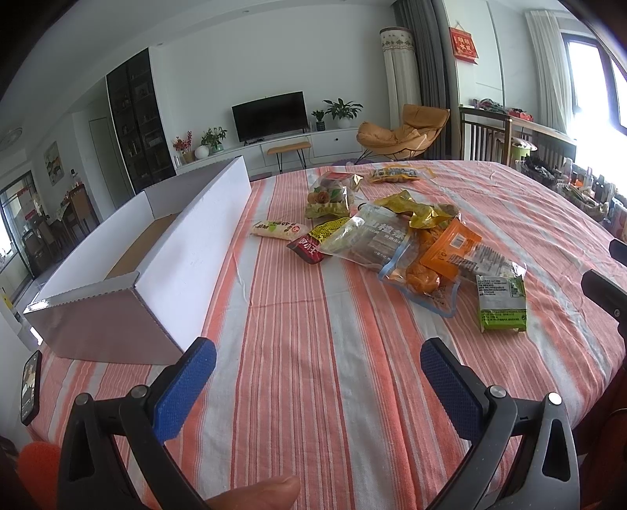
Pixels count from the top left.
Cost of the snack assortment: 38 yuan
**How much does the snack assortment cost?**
The snack assortment costs 38 yuan.

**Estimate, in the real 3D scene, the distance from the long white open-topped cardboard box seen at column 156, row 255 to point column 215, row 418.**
5.0 in.

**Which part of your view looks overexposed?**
The window on the right.

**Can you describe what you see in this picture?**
Two black gripper jaws with blue pads reach over a table with a striped cloth, a white open box and a pile of packaged snacks, with a living room behind.

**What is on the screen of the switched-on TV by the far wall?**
Nothing, the TV screen is dark.

